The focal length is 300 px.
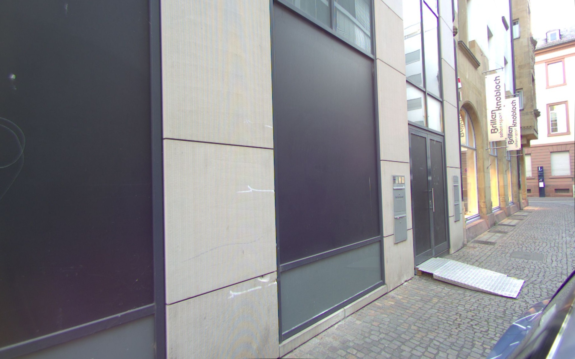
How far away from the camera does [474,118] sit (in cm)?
941

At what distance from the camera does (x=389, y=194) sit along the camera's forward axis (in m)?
4.09

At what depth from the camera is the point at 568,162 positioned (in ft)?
88.4

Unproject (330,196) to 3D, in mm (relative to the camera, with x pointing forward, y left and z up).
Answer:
(3198, -502, -207)

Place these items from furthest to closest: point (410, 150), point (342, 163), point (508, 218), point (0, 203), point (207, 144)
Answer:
point (508, 218) → point (410, 150) → point (342, 163) → point (207, 144) → point (0, 203)

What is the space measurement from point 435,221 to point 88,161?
216 inches

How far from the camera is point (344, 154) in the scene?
3.45 m

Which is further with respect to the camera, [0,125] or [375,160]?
[375,160]

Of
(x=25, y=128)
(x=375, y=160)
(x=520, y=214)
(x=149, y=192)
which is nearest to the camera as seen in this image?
(x=25, y=128)

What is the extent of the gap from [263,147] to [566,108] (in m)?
36.2

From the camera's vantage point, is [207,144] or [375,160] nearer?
[207,144]

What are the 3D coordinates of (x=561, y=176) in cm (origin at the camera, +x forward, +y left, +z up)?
(2712, -2538, -5)

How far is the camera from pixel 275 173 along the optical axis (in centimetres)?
257

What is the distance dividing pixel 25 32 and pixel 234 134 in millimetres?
1266

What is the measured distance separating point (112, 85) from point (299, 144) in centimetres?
166

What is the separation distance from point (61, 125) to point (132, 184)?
1.49 ft

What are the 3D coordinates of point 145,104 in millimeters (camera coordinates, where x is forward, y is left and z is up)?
(1838, 857, 424)

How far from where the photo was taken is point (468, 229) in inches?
294

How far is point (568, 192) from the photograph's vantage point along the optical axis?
26.8 m

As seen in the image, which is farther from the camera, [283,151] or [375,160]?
[375,160]

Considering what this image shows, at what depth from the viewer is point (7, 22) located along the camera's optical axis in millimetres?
1393

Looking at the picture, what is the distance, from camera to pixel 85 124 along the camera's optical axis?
1.62m

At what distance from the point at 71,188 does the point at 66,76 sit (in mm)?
573
